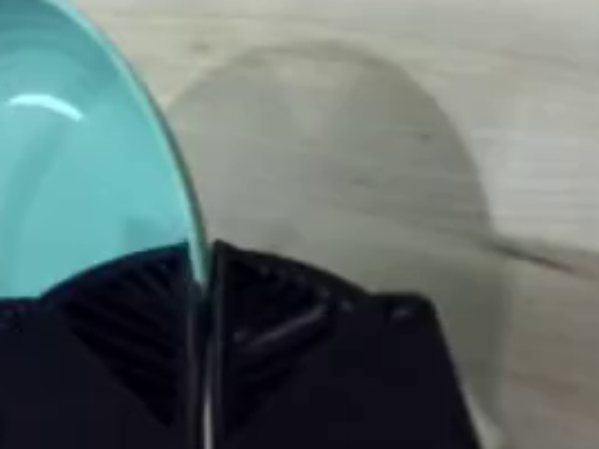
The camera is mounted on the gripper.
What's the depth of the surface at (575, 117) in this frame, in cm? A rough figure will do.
About 30 cm.
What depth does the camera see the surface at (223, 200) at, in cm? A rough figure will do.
About 37 cm.
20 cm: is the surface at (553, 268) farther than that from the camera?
Yes.
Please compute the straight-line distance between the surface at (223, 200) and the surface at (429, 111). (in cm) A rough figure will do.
About 10 cm.
